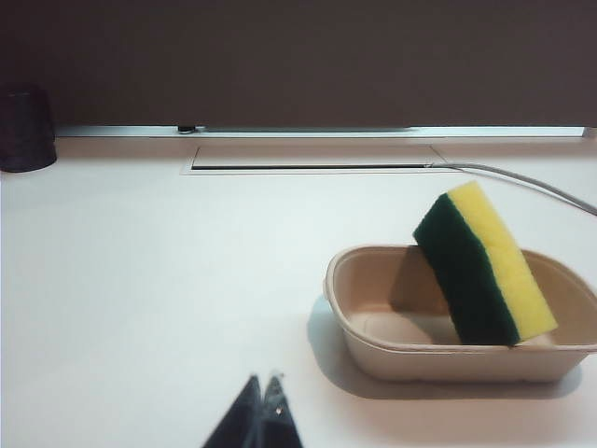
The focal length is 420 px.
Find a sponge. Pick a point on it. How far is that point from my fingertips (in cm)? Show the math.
Where the fingertips would meet: pixel (265, 394), depth ≈ 9.5 cm
Sponge: pixel (498, 305), depth ≈ 25.4 cm
Ahead = object depth - fingertip depth = 25.4 - 9.5 = 15.9 cm
Right of the fingertips ≈ 12.4 cm
Down from the fingertips ≈ 1.0 cm
Straight-line distance = sqrt(ahead^2 + right^2 + down^2) = sqrt(15.9^2 + 12.4^2 + 1.0^2) = 20.2 cm
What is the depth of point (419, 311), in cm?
34.3
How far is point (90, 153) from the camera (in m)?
0.621
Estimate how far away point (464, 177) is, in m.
0.581
